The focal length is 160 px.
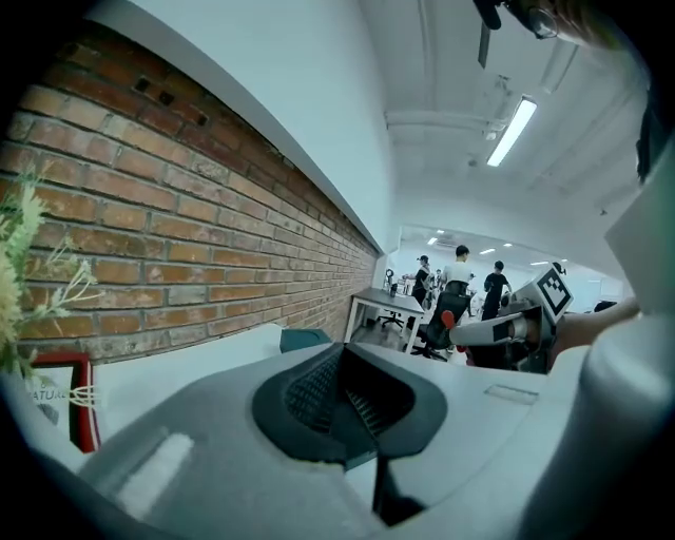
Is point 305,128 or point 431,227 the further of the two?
point 431,227

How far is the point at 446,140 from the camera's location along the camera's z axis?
1693 mm

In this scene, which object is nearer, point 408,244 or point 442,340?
point 442,340

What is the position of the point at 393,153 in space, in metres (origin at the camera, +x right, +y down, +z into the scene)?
(0.855, -1.826, 2.145)

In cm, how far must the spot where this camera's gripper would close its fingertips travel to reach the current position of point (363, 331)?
276.1

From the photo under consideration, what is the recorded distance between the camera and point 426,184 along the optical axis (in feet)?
9.03

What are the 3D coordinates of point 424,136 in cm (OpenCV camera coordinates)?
(123.3, -192.7, 177.3)

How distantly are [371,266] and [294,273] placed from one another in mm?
2068

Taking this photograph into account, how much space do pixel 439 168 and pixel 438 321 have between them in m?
2.65

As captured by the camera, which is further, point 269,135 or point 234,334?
point 234,334

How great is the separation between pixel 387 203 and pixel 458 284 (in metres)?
1.45

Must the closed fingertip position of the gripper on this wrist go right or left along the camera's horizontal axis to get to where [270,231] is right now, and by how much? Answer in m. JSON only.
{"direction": "left", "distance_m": 0.284}

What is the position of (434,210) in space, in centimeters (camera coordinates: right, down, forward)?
(182.2, -112.0, 273.7)

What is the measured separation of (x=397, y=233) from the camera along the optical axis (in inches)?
117.28

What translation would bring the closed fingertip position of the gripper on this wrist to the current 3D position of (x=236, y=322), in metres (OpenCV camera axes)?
(-0.386, 0.145, 0.397)

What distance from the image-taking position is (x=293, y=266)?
774mm

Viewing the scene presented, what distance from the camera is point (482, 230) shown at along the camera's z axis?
2.39 metres

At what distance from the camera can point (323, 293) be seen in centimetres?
114.2

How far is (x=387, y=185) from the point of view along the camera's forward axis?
1.98 meters

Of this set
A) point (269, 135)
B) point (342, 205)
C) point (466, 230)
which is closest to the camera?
point (269, 135)

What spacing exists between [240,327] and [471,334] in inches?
26.32

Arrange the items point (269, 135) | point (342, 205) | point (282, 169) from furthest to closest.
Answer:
1. point (342, 205)
2. point (282, 169)
3. point (269, 135)

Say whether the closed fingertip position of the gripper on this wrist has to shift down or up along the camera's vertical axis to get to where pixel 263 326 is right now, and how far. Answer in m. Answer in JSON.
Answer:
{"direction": "down", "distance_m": 0.202}

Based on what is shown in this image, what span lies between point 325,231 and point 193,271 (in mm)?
765

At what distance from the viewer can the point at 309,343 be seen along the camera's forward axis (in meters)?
0.46

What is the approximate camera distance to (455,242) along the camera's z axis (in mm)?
5129

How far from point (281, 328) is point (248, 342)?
182 millimetres
